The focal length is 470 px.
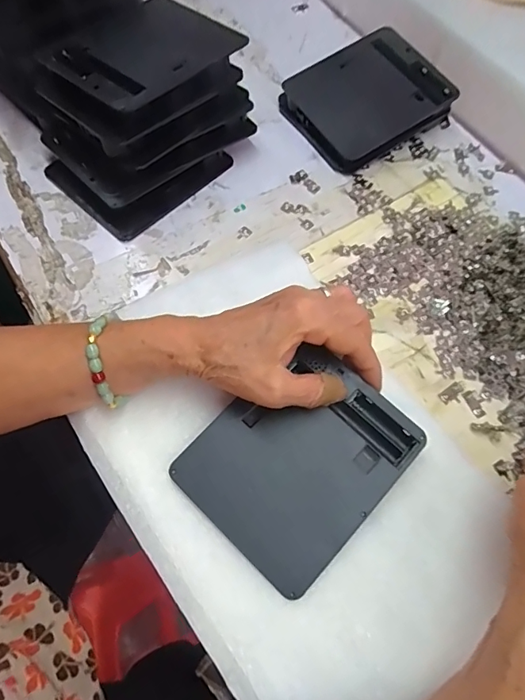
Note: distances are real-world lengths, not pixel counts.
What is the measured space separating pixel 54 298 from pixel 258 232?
173mm

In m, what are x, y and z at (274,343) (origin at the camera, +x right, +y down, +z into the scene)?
(0.007, -0.004, 0.280)

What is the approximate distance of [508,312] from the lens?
36.7 centimetres

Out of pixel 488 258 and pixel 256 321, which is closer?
pixel 256 321

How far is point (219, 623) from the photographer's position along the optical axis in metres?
0.27

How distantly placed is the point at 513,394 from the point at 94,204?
1.198ft

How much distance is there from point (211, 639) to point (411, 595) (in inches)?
4.69

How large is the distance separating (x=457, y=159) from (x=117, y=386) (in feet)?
1.24

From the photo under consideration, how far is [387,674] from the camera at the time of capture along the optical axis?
0.25 meters

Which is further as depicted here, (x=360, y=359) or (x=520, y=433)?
(x=520, y=433)

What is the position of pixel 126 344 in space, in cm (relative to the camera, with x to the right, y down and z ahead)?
(-8.3, -0.4, 28.6)

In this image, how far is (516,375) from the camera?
1.120ft

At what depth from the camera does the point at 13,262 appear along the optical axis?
373mm

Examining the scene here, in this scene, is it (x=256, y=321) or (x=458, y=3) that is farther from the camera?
(x=458, y=3)

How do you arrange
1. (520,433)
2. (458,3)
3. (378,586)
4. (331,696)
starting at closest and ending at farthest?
(331,696) < (378,586) < (520,433) < (458,3)

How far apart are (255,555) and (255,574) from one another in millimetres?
11

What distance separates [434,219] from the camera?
41.2 cm

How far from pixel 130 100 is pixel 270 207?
0.458 feet

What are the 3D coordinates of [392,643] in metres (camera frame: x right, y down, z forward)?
(0.073, 0.165, 0.262)

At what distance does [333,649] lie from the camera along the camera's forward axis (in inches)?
10.32

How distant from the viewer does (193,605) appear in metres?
0.28

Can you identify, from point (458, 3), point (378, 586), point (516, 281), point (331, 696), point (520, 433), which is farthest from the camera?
point (458, 3)

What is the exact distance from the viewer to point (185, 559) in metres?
0.29
